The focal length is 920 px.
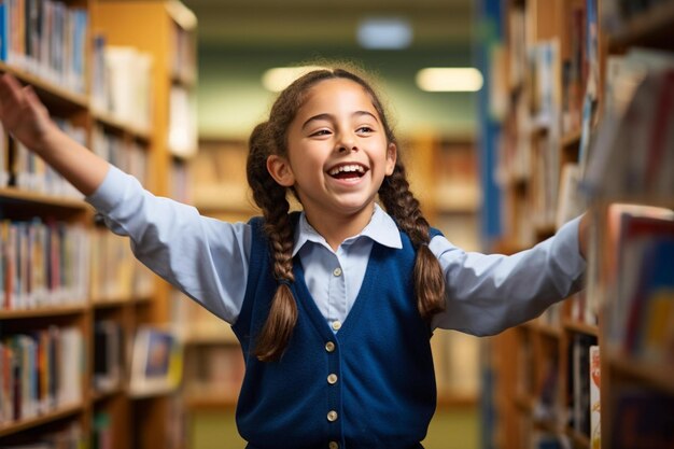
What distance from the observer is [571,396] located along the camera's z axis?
2854 mm

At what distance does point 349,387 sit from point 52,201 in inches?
78.2

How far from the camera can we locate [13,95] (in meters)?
1.56

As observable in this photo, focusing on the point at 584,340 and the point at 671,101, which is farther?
the point at 584,340

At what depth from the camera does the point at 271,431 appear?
1.72 meters

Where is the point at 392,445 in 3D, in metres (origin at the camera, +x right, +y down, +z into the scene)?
(0.10, 0.41, 1.72)

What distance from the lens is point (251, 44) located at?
811 centimetres

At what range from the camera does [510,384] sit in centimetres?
445

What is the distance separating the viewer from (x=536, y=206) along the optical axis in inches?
146

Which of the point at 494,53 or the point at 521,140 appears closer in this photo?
the point at 521,140

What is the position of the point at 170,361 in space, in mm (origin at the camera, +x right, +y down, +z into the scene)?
(-884, 726, 4906)

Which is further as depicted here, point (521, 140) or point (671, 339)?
point (521, 140)

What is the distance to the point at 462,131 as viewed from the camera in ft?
26.6

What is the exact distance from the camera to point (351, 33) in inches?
311

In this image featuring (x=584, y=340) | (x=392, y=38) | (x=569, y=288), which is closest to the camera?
(x=569, y=288)

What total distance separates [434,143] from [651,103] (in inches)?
267

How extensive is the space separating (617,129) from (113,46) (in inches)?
167

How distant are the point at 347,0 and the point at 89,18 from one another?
140 inches

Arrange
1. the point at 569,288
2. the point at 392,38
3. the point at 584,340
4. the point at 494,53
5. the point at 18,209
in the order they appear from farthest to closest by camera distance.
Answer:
the point at 392,38, the point at 494,53, the point at 18,209, the point at 584,340, the point at 569,288

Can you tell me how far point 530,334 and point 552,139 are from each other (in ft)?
3.34

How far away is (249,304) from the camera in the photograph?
1.81m

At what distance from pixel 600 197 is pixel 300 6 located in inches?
242

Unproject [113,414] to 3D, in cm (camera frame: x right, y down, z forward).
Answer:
(-110, 93, 453)
